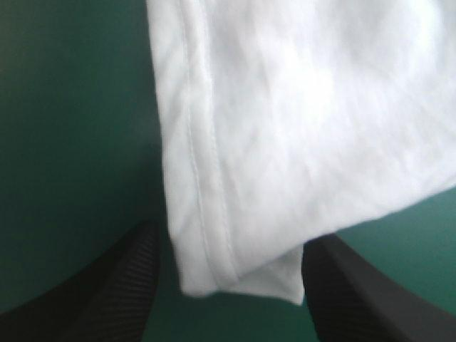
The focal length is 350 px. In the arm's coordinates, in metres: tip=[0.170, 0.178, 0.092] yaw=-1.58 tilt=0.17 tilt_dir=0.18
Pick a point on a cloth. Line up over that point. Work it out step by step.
Cloth: pixel (308, 117)
Going straight down, the gripper lands at: (231, 243)
Offset right in the image ≈ 0.027 m
Offset up in the image ≈ 0.044 m
Image right, in the arm's axes = (cos(yaw), sin(yaw)) = (cos(-1.58), sin(-1.58)) = (-0.009, -1.000)
Image up, in the arm's axes = (-sin(yaw), cos(yaw)) = (1.000, -0.009)
Move = offset right × image right + offset up × image up = 0.027 × (-0.009, -1.000) + 0.044 × (1.000, -0.009) = (0.044, -0.027) m
Target = tip + move = (0.170, 0.178) + (0.044, -0.027) = (0.214, 0.151) m
Length of the move = √(0.044² + (-0.027)²) = 0.052 m
Lined up before the move (within 0.02 m)? 0.052 ≥ 0.02, so no
